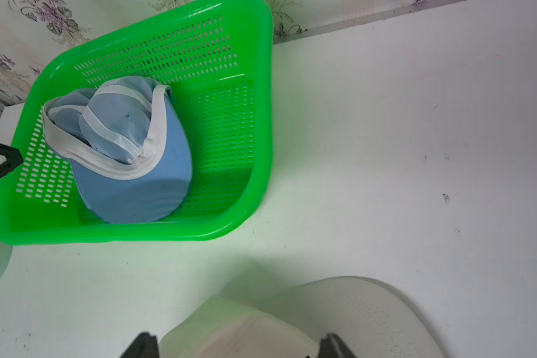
**Quick check: if the gripper pushes 7.3 inches straight ahead, do the fingertips go beyond the green basket at x=202, y=47? Reply YES or NO.**
NO

**Moving the green basket at x=202, y=47 horizontally to reach the brim at x=346, y=307: right or left?**
right

**Is the cap at x=119, y=136 outside the sphere of radius 6.5 inches centered on the gripper fingertips? Reply YES or NO.**
YES

**In the camera image, is the cap at x=119, y=136 up or down from the brim at x=346, y=307?**
up

**relative to the camera, is the brim at x=346, y=307 farther or closer than the cap at x=119, y=136?**
closer

